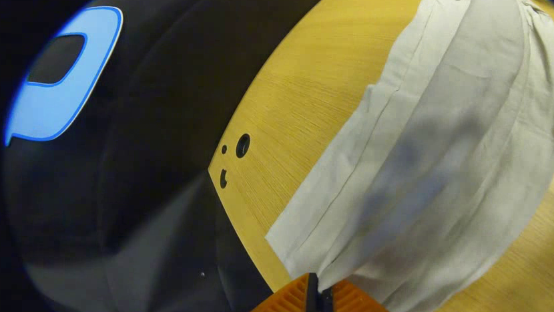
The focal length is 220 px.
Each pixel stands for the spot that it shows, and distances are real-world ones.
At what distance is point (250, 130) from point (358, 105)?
26.1 centimetres

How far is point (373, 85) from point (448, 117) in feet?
0.350

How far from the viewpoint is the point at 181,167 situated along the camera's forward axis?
0.551m

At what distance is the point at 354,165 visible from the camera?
20.7 centimetres

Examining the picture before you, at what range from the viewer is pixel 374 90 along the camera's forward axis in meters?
0.219

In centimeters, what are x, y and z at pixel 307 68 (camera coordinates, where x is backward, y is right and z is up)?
(-36.7, 4.8, 18.7)

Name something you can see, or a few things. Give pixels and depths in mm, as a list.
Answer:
- wooden bench [308, 77]: 356 mm

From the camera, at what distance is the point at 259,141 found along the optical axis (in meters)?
0.402

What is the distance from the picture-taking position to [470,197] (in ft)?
0.355

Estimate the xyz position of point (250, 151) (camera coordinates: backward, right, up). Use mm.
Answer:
(-419, -52, 10)

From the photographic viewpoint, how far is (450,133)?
5.33 inches

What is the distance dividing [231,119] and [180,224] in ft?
1.217

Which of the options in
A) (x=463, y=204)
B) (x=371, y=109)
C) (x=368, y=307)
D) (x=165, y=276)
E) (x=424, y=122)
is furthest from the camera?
(x=165, y=276)

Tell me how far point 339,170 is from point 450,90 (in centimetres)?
15.2

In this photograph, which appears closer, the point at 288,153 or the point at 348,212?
the point at 348,212

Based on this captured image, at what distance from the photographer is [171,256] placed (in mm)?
496

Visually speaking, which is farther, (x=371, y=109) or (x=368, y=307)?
(x=371, y=109)

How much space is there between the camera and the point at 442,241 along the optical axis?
113 millimetres
